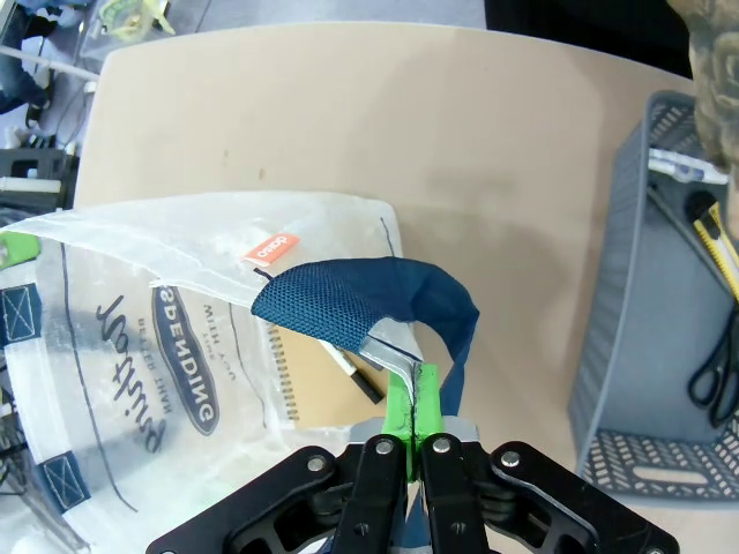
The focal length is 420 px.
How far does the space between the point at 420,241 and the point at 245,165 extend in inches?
6.74

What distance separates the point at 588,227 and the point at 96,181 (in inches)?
20.05

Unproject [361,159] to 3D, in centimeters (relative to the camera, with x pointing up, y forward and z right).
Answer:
(10.1, 31.8, 0.0)

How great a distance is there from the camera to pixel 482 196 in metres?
0.29

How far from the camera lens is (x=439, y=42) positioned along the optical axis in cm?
29.0

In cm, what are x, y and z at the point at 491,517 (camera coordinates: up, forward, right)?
(-5.9, 9.5, 3.3)

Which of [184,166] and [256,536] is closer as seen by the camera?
[256,536]

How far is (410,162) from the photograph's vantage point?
1.002 feet

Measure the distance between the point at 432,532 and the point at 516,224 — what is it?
24.9cm

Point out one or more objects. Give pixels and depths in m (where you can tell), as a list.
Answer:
- navy strap handle (364, 306)
- brown notebook (322, 388): 0.331 m

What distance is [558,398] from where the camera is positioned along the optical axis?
0.28 m

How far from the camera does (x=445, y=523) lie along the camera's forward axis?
7.2 cm

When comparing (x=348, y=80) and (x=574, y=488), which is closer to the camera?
(x=574, y=488)

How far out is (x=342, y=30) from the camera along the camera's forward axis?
316mm

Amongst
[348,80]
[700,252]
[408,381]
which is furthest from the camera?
[348,80]

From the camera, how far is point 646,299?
0.24 meters

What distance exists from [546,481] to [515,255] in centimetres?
22.1

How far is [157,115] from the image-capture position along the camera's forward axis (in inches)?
15.26
